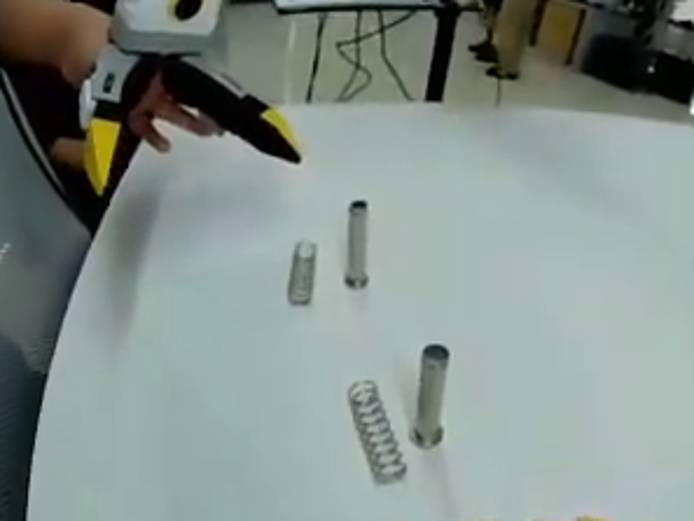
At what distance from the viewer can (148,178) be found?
1.544 ft

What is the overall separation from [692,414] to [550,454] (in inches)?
3.91

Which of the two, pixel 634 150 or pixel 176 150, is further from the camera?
pixel 634 150

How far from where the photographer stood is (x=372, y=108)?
635 mm

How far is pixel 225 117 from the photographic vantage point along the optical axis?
0.346m

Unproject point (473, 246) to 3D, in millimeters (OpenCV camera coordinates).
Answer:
(96, -11, 369)

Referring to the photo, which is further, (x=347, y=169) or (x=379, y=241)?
(x=347, y=169)

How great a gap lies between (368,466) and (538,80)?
4.474 metres

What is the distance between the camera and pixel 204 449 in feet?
0.739

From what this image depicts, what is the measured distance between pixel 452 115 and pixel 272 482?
543 millimetres

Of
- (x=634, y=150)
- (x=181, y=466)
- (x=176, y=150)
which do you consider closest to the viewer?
(x=181, y=466)

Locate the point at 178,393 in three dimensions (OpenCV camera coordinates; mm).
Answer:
(-96, 67, 254)

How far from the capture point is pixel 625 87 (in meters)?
4.240

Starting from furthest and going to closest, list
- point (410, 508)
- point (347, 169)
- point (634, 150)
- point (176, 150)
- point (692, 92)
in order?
1. point (692, 92)
2. point (634, 150)
3. point (176, 150)
4. point (347, 169)
5. point (410, 508)

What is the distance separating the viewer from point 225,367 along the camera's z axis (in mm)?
270

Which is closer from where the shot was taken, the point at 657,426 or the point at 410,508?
the point at 410,508

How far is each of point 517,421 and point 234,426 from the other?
0.476 feet

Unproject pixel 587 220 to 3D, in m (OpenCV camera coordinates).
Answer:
(0.215, -0.039, 0.411)

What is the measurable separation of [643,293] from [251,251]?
0.969 feet

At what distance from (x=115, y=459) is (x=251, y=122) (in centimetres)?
23.7

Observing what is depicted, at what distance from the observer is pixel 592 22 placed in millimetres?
4189

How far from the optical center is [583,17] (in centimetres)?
420.9

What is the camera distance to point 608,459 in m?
0.207
